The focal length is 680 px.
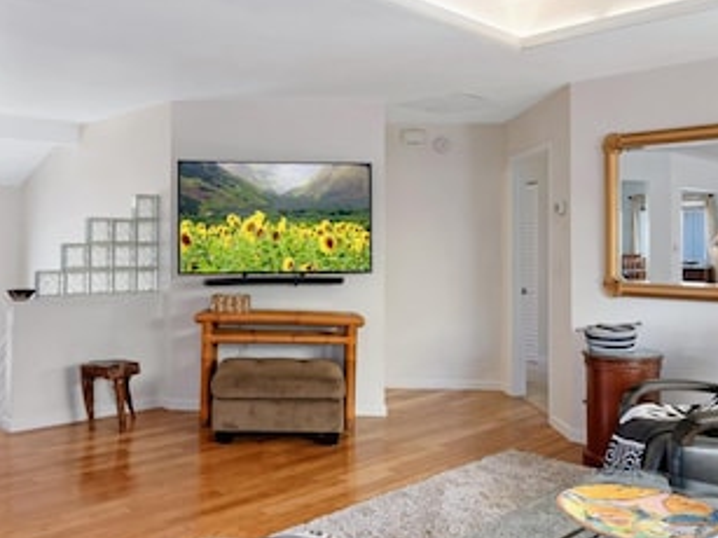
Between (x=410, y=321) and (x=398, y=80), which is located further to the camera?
(x=410, y=321)

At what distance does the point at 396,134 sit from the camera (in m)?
6.41

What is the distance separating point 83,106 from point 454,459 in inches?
162

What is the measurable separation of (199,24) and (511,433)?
335 cm

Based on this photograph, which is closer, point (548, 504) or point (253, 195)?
point (548, 504)

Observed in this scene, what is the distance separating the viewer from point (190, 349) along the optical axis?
5415 mm

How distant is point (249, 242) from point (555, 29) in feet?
8.48

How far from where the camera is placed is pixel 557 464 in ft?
13.7

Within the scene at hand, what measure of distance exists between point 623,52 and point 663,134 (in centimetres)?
59

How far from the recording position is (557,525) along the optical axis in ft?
7.27

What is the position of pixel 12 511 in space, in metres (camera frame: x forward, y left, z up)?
(3.17, 1.70, -1.18)

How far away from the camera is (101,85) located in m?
4.92

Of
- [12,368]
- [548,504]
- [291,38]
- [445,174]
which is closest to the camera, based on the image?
[548,504]

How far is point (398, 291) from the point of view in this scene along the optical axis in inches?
256

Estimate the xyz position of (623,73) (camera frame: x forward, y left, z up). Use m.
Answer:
(4.54, -1.65, 1.23)

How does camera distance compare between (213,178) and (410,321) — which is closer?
(213,178)

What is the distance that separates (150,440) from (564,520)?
3022mm

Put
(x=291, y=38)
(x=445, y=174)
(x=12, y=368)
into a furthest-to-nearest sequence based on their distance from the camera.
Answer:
(x=445, y=174)
(x=12, y=368)
(x=291, y=38)

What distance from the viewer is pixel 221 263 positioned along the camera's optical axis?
206 inches

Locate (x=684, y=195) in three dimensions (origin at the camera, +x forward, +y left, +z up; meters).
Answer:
(4.36, -1.94, 0.44)

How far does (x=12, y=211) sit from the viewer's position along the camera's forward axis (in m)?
7.86

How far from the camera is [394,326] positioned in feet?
21.4

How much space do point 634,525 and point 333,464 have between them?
2.27 meters
